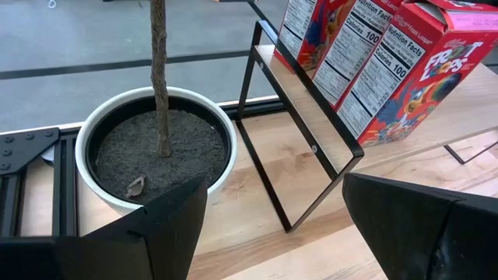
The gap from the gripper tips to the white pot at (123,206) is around 4.8 in.
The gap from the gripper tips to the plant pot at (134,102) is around 7.7 in.
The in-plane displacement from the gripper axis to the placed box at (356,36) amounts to 2.9 in to the right and 2.6 in up.
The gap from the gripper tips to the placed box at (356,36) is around 6.2 in.
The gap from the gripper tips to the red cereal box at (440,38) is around 5.6 in.
